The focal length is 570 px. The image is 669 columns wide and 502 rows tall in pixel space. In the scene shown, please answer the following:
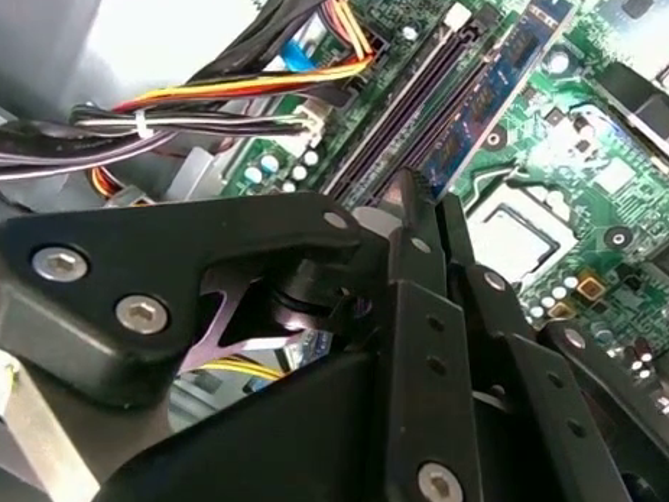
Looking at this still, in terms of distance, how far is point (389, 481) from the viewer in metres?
0.063

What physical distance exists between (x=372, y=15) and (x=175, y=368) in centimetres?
18.3

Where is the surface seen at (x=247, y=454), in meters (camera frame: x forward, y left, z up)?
(0.067, 0.010, -0.024)

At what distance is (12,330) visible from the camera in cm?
7.3

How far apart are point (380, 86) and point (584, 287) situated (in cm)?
13.0

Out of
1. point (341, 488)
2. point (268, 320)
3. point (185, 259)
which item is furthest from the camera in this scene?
point (268, 320)

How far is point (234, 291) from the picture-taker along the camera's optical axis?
0.336 ft

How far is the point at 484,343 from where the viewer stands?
0.354 feet

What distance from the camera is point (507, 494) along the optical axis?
7.7 centimetres

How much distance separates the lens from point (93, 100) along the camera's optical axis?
0.911ft

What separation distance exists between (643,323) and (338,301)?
216mm

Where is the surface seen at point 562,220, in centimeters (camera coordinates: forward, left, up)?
(24.5, -10.0, 1.3)

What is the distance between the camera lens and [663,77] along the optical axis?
211mm

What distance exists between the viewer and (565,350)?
116mm

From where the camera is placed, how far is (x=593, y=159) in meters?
0.234

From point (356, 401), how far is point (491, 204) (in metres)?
0.181

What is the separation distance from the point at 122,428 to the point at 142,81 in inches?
8.94

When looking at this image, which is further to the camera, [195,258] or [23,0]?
[23,0]

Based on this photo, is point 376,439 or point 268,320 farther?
point 268,320

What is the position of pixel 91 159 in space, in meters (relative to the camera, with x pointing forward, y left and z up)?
(0.202, 0.083, 0.031)

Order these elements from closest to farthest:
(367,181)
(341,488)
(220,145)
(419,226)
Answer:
(341,488) → (419,226) → (367,181) → (220,145)

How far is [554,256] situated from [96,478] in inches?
8.91

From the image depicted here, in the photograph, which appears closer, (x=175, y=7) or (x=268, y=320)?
(x=268, y=320)
